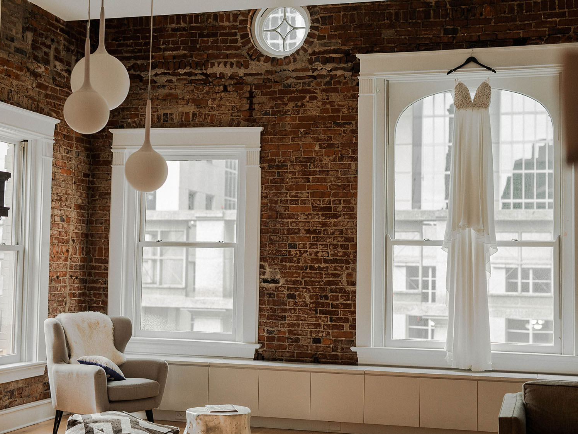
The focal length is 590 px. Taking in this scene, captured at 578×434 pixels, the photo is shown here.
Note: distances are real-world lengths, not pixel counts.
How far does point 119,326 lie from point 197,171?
1.75m

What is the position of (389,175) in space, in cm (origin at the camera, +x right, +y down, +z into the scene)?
(98, -40, 572)

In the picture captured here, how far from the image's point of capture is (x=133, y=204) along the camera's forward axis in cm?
617

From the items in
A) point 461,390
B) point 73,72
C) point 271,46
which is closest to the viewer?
point 73,72

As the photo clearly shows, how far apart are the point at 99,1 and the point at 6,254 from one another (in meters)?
2.37

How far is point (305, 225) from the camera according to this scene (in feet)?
18.7

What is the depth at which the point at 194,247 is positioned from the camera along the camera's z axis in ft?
20.0

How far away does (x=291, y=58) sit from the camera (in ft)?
19.1

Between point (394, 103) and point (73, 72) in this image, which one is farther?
point (394, 103)

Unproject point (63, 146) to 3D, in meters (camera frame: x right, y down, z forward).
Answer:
(-2.23, -0.69, 5.81)

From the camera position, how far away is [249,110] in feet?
19.4

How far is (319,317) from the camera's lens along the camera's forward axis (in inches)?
221

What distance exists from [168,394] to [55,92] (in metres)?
3.09

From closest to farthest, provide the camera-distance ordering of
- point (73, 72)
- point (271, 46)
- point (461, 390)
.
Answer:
point (73, 72), point (461, 390), point (271, 46)

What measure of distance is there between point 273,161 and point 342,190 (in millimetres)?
758

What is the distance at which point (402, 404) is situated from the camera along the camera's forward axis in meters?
5.10

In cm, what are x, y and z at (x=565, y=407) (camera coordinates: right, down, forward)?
(165, 113, 349)

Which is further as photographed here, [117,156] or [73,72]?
[117,156]

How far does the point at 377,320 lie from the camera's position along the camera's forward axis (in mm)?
5574

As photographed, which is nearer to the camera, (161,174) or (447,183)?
(161,174)

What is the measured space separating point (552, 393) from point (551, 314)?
1.96 metres

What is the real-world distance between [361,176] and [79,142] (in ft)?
9.56

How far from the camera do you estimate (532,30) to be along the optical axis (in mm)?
5338
